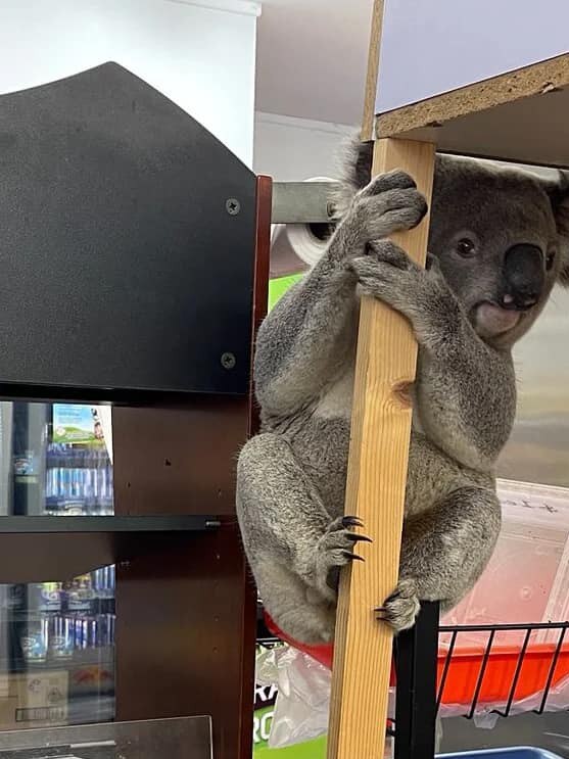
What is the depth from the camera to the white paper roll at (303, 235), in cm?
119.3
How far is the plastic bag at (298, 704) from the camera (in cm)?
134.3
